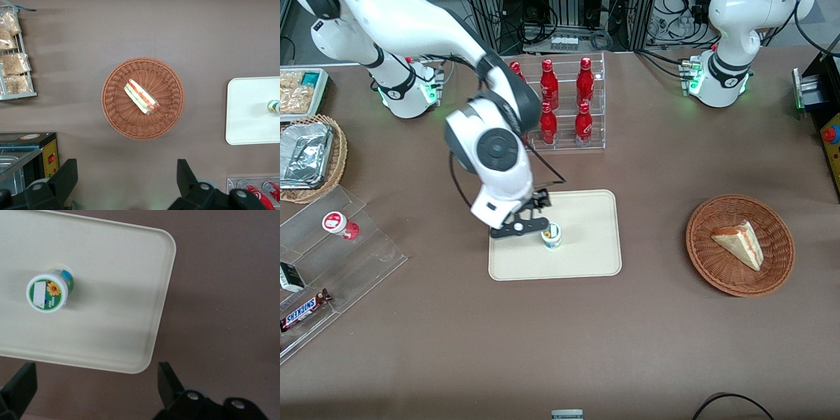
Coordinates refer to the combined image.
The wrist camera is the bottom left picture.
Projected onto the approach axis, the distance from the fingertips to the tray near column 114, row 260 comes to 8.3 inches.
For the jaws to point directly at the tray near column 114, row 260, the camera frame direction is up.
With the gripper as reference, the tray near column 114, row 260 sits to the right.
